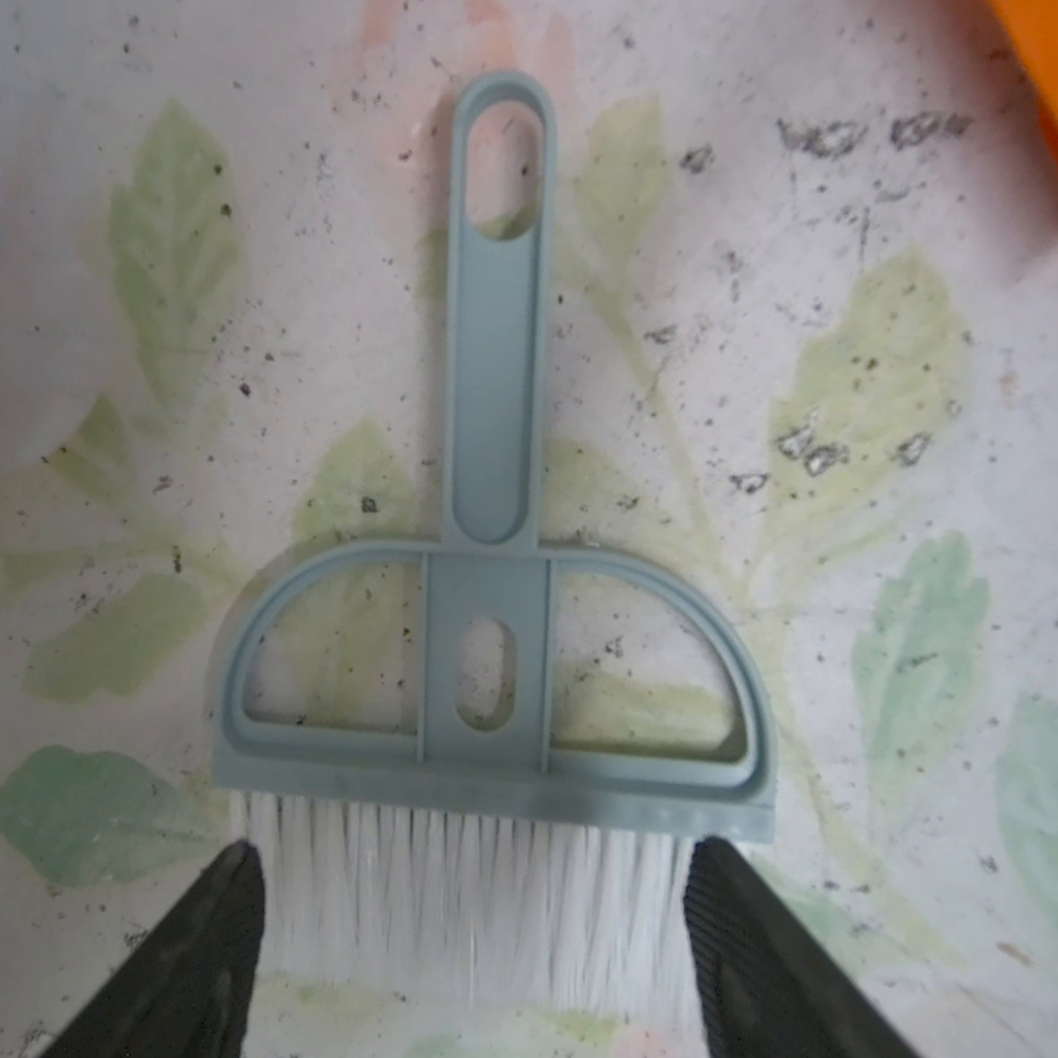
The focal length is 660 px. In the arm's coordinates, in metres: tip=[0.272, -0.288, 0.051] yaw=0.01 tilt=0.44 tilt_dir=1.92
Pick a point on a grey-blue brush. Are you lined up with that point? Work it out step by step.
Grey-blue brush: at (474, 858)
Where the gripper would land: (504, 775)
Gap right in the image ≈ -0.006 m
Gap up in the image ≈ -0.017 m
Image right, in the arm's axes = (cos(yaw), sin(yaw)) = (cos(0.01), sin(0.01)) = (1.000, 0.010)
Image up, in the arm's axes = (-sin(yaw), cos(yaw)) = (-0.010, 1.000)
Move = gap right × image right + gap up × image up = -0.006 × (1.000, 0.010) + (-0.017) × (-0.010, 1.000) = (-0.006, -0.017) m
Goal = tip + move = (0.272, -0.288) + (-0.006, -0.017) = (0.266, -0.305) m
Distance to move = √((-0.006)² + (-0.017)²) = 0.018 m
Lined up (within 0.02 m)? 0.018 < 0.02, so yes
